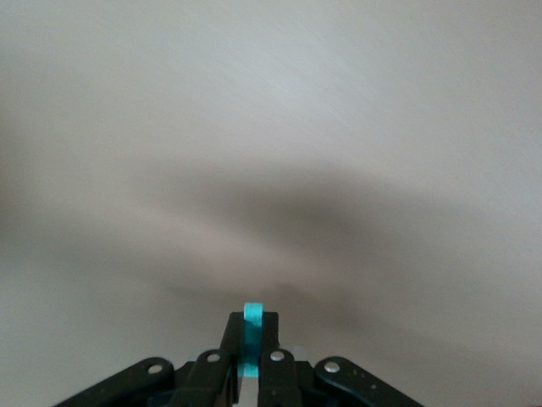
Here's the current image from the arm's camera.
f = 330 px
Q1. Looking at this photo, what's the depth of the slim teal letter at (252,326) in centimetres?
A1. 14.6 centimeters.

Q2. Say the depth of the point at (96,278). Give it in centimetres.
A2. 22.1 centimeters.

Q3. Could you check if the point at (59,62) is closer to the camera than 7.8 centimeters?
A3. No.

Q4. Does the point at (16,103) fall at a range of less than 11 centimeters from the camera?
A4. No.

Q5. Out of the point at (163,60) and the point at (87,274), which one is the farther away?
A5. The point at (87,274).

